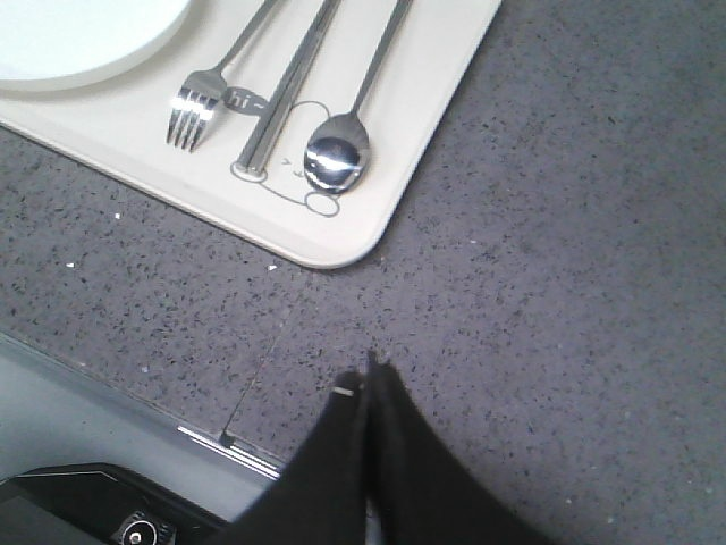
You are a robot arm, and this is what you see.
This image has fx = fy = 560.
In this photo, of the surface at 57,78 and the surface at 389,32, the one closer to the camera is the surface at 57,78.
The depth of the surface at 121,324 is 27.9 centimetres.
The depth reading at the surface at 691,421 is 28.2 centimetres.
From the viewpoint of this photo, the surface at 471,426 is 27.2 centimetres away.
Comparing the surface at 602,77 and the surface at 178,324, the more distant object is the surface at 602,77.
